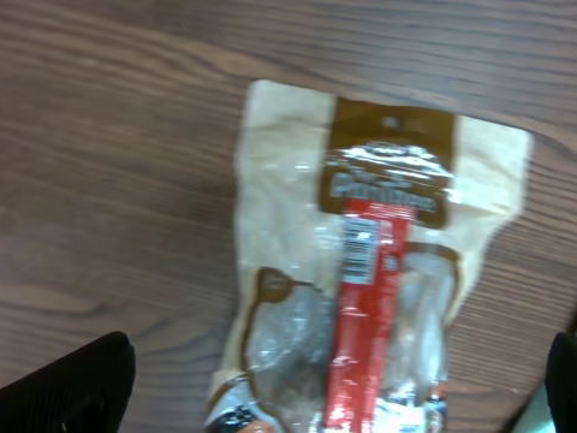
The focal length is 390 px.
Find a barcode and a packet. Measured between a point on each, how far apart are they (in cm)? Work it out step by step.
Barcode: at (361, 229), depth ~ 19.5 cm
Packet: at (382, 187), depth ~ 20.0 cm
Difference across the image ~ 2.4 cm
Depth difference = 20.0 - 19.5 = 0.5 cm
Total distance = sqrt(difference across the image**2 + depth difference**2) = sqrt(2.4**2 + 0.5**2) = 2.5 cm
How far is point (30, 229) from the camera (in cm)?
22.9
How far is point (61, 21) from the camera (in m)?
0.21
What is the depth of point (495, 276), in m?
0.23
